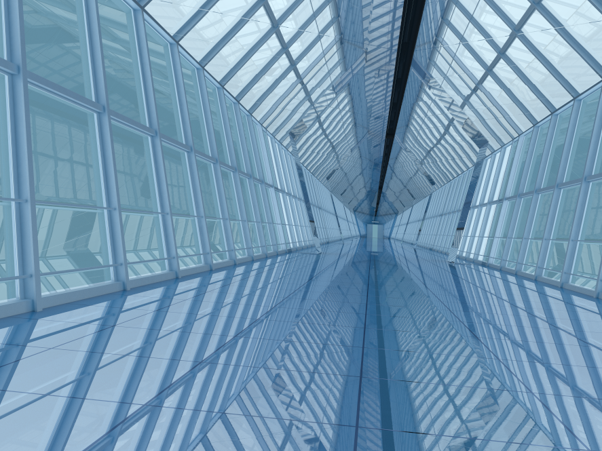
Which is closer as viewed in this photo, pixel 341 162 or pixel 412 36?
pixel 412 36

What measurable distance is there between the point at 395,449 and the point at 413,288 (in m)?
7.75

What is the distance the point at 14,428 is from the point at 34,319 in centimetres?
271

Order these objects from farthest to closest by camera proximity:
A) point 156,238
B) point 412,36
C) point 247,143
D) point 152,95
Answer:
point 247,143
point 156,238
point 152,95
point 412,36

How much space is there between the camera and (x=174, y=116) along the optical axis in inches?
1195

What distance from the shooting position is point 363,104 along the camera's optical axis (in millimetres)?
13254

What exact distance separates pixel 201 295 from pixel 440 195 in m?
34.4

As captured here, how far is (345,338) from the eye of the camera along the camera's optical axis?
5282 mm

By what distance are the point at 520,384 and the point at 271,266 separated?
9.71 m

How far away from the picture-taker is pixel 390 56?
900 cm

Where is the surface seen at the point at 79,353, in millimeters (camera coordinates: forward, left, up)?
(4136, 1415, -768)

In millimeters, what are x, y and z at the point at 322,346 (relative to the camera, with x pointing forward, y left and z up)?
(4874, -166, -866)

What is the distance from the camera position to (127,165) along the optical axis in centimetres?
3037

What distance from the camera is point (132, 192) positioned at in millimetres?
29575

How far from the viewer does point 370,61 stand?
957 cm

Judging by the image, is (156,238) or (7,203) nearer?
(156,238)

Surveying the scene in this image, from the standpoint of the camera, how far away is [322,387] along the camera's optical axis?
369 centimetres

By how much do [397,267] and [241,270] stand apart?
5873 millimetres

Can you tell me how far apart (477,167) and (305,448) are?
20886mm

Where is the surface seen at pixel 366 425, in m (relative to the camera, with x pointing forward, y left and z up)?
(3.07, -0.30, -0.87)

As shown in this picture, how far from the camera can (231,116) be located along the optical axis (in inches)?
1272

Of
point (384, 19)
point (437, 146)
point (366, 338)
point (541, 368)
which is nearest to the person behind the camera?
point (541, 368)

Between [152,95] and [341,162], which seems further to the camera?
[341,162]
